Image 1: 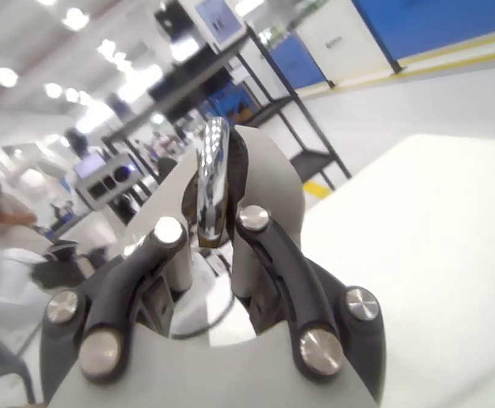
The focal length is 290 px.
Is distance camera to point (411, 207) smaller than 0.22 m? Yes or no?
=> no
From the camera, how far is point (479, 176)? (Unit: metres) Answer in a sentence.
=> Point (479, 176) lies at roughly 0.453 m from the camera.
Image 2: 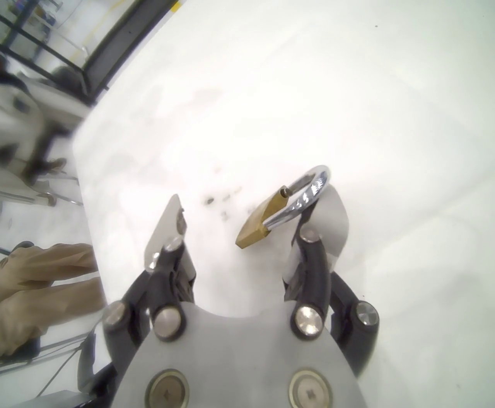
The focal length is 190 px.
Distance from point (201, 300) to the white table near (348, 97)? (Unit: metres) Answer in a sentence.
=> The distance from the white table near (348, 97) to point (201, 300) is 0.228 m.
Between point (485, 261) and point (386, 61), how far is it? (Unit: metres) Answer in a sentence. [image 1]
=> The segment joining point (386, 61) and point (485, 261) has a length of 3.163 m.
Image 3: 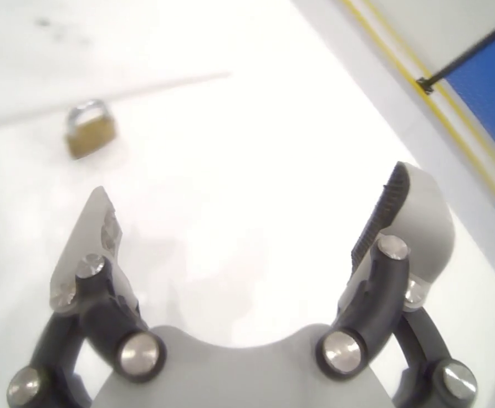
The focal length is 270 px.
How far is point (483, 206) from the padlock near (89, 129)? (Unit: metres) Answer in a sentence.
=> The actual distance between point (483, 206) and the padlock near (89, 129) is close to 2.049 m.
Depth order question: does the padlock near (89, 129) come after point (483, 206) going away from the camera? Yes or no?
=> no
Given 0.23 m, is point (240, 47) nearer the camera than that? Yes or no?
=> no
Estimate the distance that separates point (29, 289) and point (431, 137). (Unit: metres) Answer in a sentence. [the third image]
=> Measured in 3D, the distance from point (29, 289) to point (431, 137) is 1.932 m.
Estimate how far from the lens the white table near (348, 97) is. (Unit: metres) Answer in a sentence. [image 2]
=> The distance from the camera to the white table near (348, 97) is 0.157 m.
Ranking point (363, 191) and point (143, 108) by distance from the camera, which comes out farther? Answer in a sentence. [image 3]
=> Ranking point (363, 191) and point (143, 108) by depth, the farther comes out as point (363, 191).
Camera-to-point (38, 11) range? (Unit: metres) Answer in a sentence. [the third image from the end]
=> Point (38, 11) is at a depth of 4.010 m.
